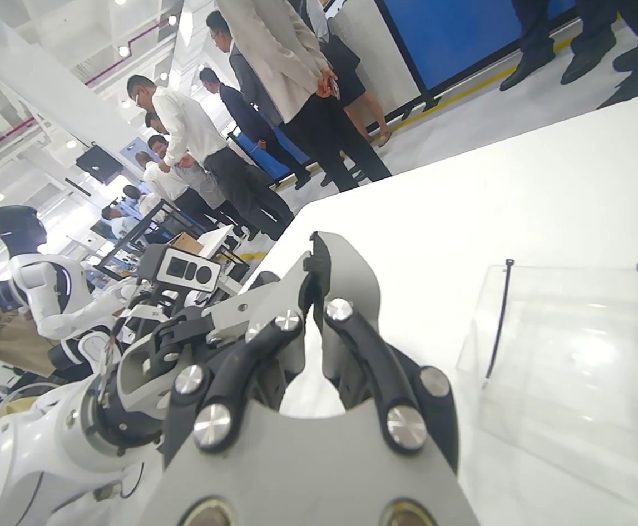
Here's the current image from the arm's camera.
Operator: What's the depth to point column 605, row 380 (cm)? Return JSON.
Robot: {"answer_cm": 15.5}
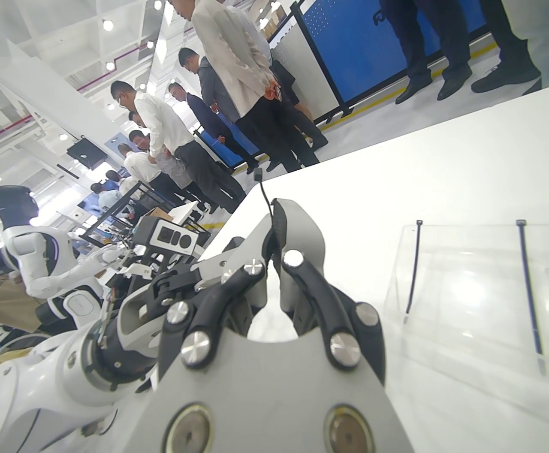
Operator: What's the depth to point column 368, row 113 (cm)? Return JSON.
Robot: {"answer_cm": 184.9}
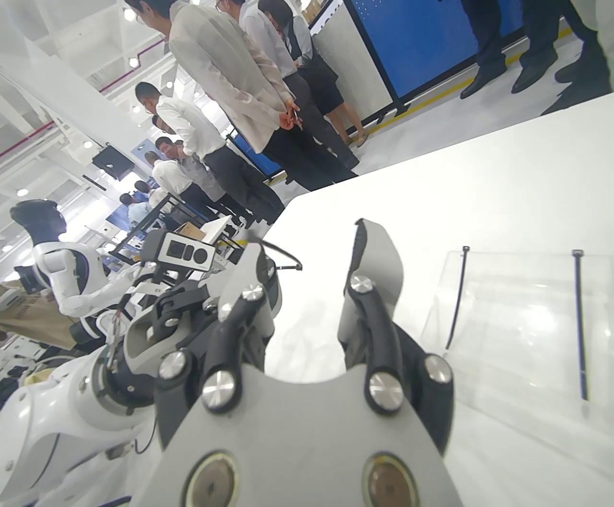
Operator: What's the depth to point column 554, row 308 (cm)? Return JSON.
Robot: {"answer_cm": 16.7}
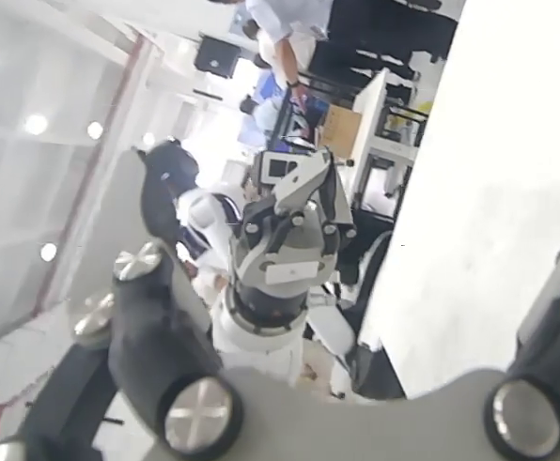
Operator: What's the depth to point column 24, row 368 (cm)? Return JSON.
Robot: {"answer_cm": 475.6}
